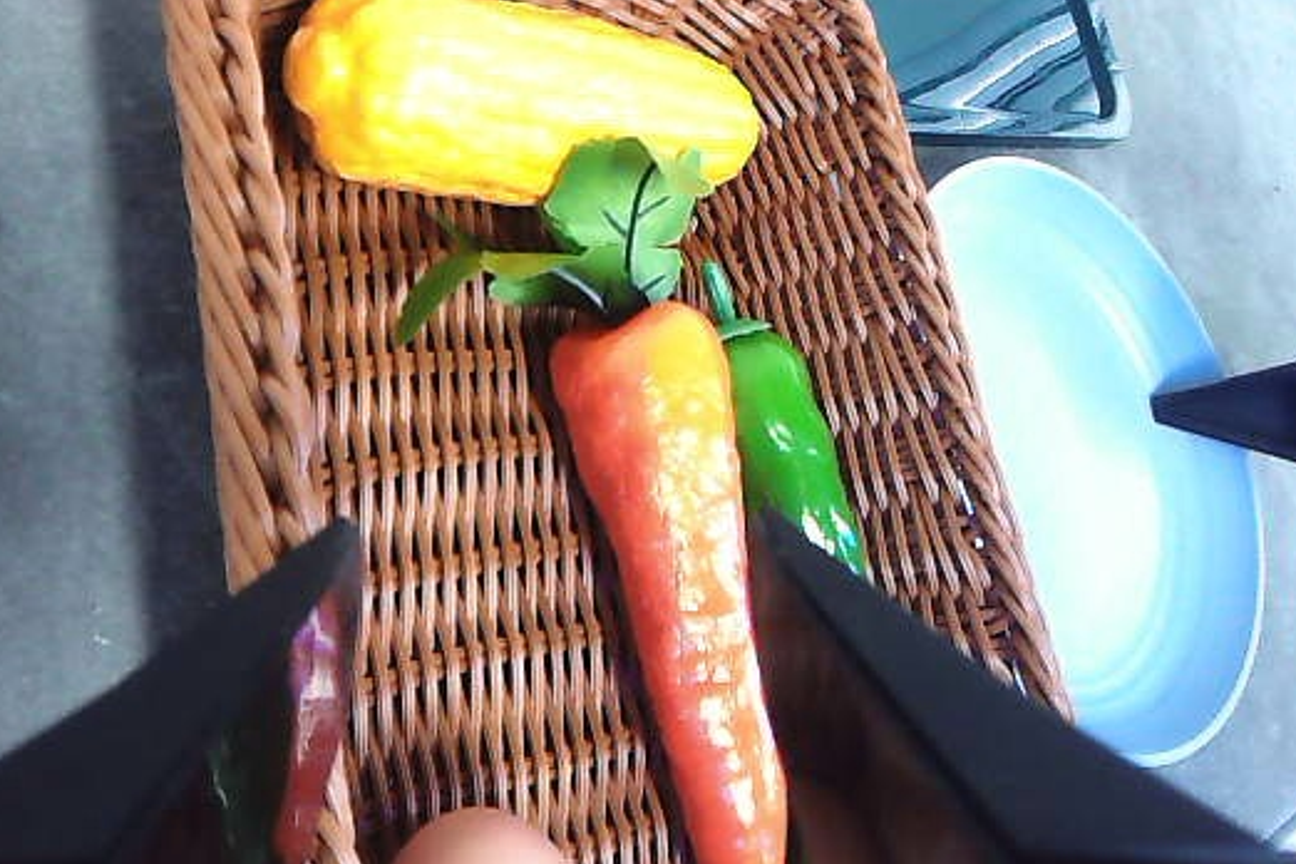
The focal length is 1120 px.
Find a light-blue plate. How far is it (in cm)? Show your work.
Position in the image: (1138, 510)
Edge pixels: (1035, 162), (1206, 738)
Size in pixels = sqrt((1206 - 1035)^2 + (738 - 162)^2) = 601 px
Physical size ≈ 20.5 cm
Distance = focal length * physical size / size in pixels = 1120 * 20.5 / 601 = 38.2 cm
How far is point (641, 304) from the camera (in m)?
0.27
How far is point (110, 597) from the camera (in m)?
0.22
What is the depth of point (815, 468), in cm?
27.3
